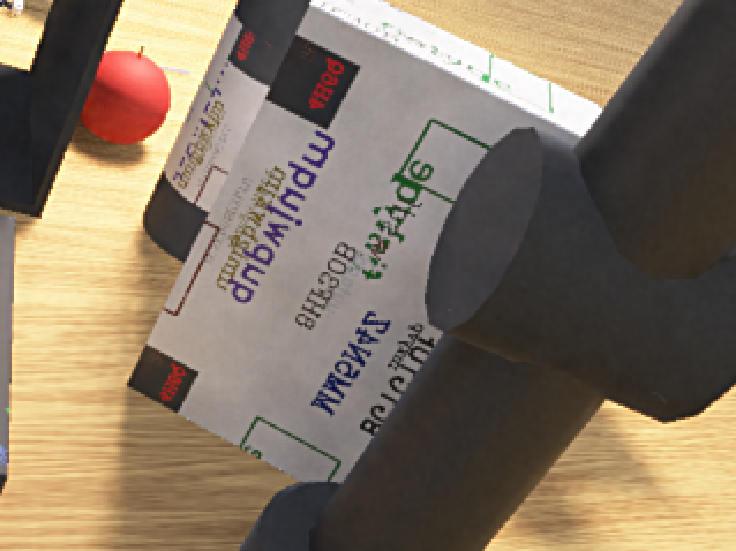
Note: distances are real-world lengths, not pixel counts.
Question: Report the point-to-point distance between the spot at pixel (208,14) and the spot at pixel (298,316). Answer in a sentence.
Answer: The distance from the spot at pixel (208,14) to the spot at pixel (298,316) is 0.636m.

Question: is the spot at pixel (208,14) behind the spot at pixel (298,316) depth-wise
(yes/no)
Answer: yes

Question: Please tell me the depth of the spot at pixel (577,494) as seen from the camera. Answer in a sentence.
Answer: The photo places the spot at pixel (577,494) at a depth of 0.640m.

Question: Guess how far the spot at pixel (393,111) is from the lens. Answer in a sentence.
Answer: In camera coordinates, the spot at pixel (393,111) has a depth of 0.433m.

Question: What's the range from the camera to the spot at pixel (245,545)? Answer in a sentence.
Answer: The distance between the camera and the spot at pixel (245,545) comes out to 0.447m.

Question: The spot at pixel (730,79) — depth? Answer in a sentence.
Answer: Looking through the camera, the spot at pixel (730,79) is about 0.308m away.

